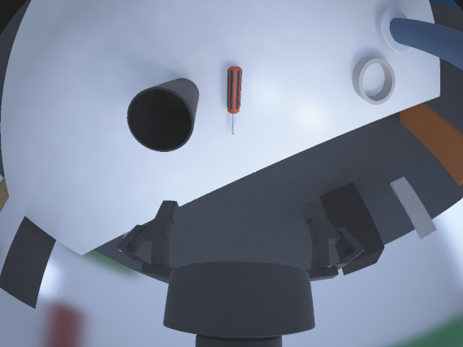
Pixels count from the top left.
Input: left or right of the jaws: the screwdriver
Tell me briefly.
Output: Left, as far as I can tell.
Input: Tell me the along-axis distance from the gripper's tips to the cup. Tell me briefly.
Output: About 18.3 centimetres.
Input: Compute the distance along the gripper's forward axis from the finger tips to the screwdriver. Tell me briefly.
Output: Roughly 20.2 centimetres ahead of the tips.
Input: remaining fingertip advance to the roll of tape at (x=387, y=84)? Tell me briefly.
Output: 22.5 centimetres in the pointing direction.
Input: The distance from the gripper fingertips to the point at (x=332, y=29) is what? Answer in a sentence.
Output: I'd put it at 30.8 centimetres.
